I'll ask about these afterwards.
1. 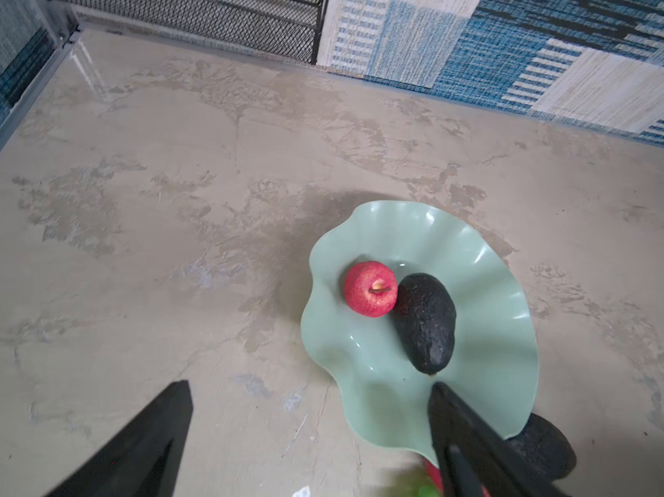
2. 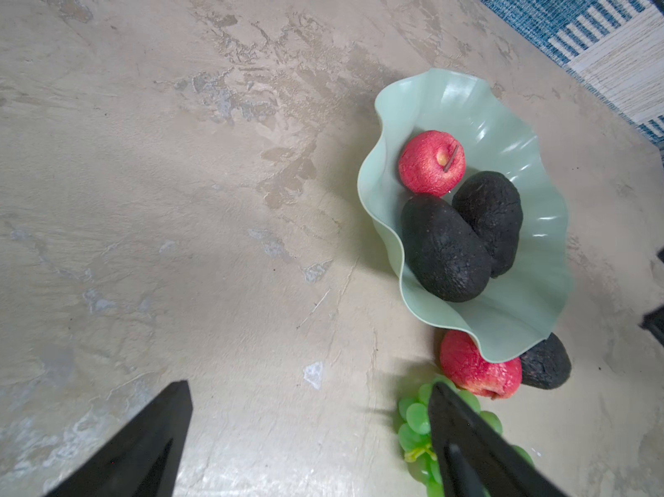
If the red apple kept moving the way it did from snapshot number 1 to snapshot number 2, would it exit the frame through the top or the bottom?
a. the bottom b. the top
b.
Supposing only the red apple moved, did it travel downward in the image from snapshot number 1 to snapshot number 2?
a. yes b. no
b.
